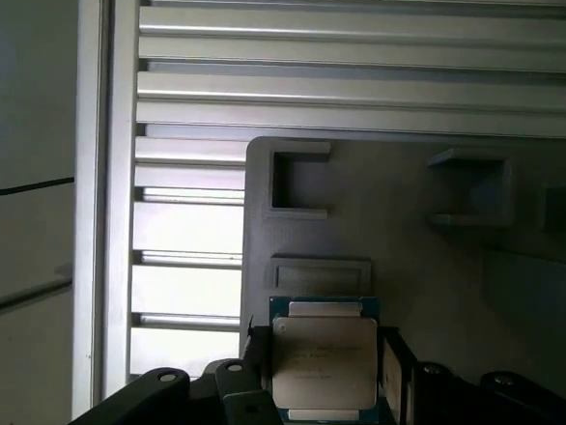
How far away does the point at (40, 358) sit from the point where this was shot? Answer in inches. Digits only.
43.2
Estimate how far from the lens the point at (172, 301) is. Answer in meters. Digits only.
0.240
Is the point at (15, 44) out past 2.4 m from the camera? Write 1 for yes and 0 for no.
0
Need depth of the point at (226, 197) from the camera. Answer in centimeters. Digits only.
23.8
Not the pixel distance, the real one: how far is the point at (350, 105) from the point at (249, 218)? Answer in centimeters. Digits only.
9.2
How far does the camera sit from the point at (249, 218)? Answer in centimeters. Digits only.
23.0
